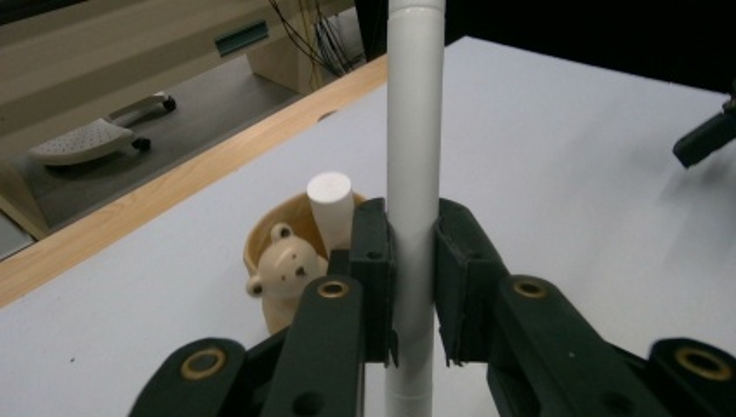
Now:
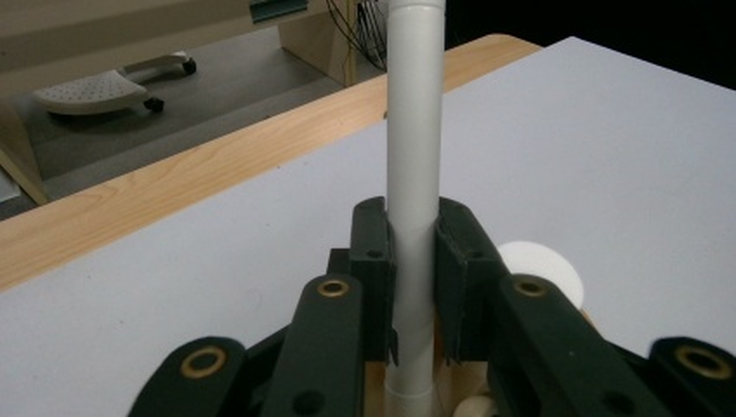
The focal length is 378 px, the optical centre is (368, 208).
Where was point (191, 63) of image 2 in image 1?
[171, 101]
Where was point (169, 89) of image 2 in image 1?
[153, 128]
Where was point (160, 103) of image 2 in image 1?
[147, 142]
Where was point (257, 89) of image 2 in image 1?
[235, 115]
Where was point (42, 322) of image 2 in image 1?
[90, 286]
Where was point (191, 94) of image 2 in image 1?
[175, 129]
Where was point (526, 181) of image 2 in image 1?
hidden
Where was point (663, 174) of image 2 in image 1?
[511, 133]
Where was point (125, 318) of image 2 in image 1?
[143, 276]
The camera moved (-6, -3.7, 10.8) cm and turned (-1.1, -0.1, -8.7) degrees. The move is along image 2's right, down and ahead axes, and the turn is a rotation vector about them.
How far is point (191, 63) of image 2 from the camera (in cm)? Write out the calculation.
Same point in image 1: (171, 101)
Lens distortion: small
With the camera's turn undone = (171, 101) rotated by (1.1, 0.1, 8.7) degrees = (190, 64)
Parallax in x = 190 − 191 = -1 px, too small to triangulate
Estimated depth ≈ 175.1 cm
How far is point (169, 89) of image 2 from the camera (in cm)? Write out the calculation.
Same point in image 1: (153, 128)
Lens distortion: small
With the camera's turn undone = (153, 128) rotated by (1.1, 0.1, 8.7) degrees = (168, 89)
Parallax in x = 168 − 169 = -1 px, too small to triangulate
Estimated depth ≈ 165.4 cm
